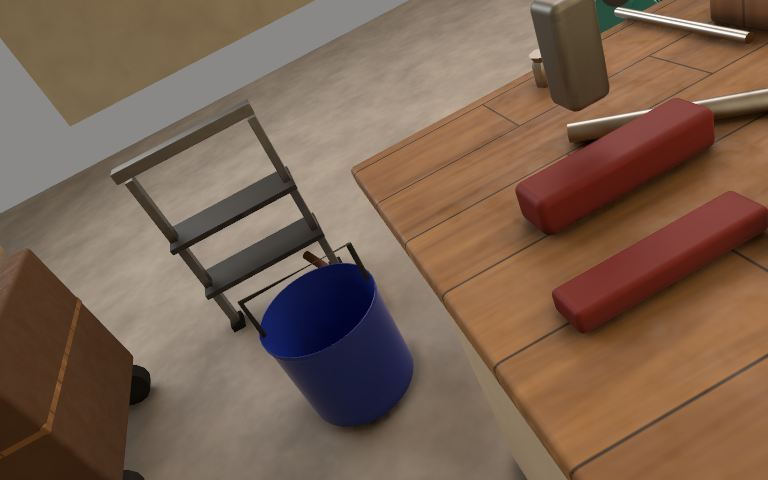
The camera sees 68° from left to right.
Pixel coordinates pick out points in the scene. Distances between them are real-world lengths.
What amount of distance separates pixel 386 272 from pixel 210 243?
1145mm

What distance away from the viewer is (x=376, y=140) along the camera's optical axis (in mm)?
3034

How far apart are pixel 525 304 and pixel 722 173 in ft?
0.835

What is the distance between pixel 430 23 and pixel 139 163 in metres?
3.032

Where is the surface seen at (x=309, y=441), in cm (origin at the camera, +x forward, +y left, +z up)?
(164.9, 21.5, -58.2)

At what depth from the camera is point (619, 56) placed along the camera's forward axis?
879mm

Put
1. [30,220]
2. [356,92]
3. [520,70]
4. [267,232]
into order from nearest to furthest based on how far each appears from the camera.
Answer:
[267,232] → [520,70] → [356,92] → [30,220]

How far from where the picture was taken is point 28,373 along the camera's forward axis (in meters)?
1.469

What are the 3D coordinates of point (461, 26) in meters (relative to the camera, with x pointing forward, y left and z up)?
(3.915, -0.531, 1.463)

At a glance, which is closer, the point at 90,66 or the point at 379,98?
the point at 379,98

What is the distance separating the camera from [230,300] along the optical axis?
2.382 m

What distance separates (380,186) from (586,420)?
492 mm

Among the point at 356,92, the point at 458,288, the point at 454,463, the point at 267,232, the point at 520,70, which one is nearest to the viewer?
the point at 458,288

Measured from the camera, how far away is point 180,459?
179.0cm

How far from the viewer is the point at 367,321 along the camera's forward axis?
57.97 inches

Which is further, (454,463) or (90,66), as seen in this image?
(90,66)

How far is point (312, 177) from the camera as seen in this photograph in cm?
298.6

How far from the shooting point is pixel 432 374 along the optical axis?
166.5 cm

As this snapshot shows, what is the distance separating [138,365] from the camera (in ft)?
7.463

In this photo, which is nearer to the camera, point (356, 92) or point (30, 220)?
point (356, 92)

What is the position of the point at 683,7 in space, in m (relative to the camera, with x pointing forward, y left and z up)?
(0.923, -0.484, 0.376)

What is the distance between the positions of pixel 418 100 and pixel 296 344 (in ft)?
6.259

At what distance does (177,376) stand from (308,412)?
66.2cm
